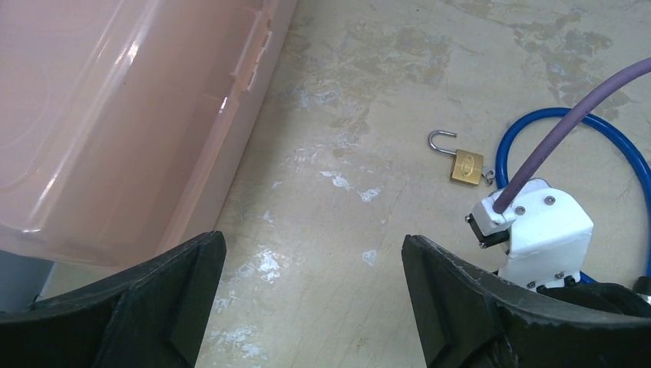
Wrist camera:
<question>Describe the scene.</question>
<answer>Two black gripper fingers reach in from the bottom edge over a worn, beige-grey surface with pale scuffs. A translucent pinkish plastic container fills the upper left, and an open brass padlock lies right of centre. On the right are a blue cable or tube and a white device with a purple cable coming out of it.</answer>
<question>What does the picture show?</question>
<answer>A gripper's view of a worn surface with an open brass padlock, a pinkish plastic bin, a blue cable or tube, and a white device with a purple cable.</answer>
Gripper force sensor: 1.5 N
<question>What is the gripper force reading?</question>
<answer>1.5 N</answer>
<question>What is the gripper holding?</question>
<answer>Nothing.</answer>
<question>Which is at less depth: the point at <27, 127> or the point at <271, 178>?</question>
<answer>the point at <27, 127></answer>
